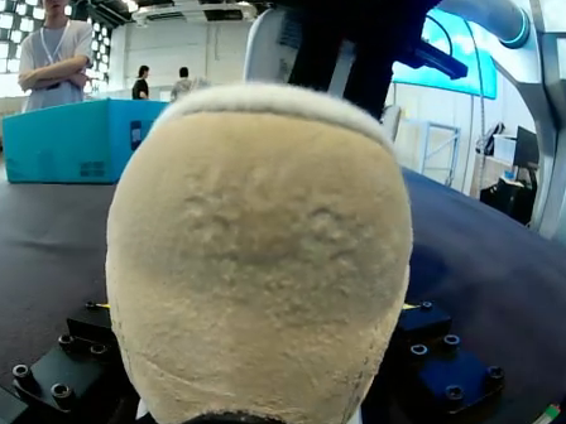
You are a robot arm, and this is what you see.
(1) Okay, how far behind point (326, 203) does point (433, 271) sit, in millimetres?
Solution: 158 mm.
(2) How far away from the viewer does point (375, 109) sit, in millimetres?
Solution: 134 mm.
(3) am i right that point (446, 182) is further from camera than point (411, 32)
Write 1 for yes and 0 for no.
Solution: 1
